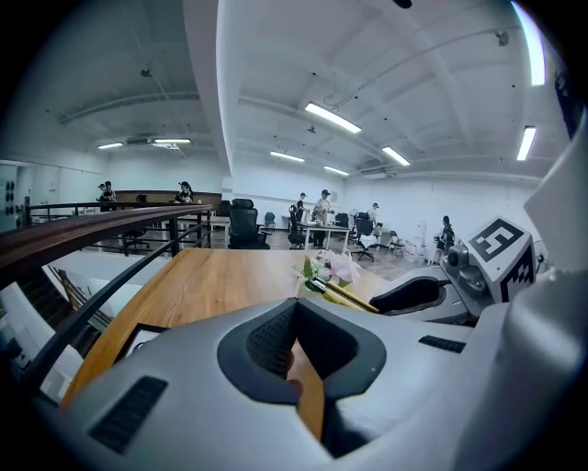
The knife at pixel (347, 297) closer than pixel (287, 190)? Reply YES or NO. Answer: YES.
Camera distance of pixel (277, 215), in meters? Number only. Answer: 5.939
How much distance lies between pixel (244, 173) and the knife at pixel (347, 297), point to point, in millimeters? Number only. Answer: 6091
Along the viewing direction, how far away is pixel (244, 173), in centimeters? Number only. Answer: 526.0
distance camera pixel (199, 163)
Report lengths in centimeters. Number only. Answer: 443.4
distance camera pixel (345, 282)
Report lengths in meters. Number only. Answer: 0.317
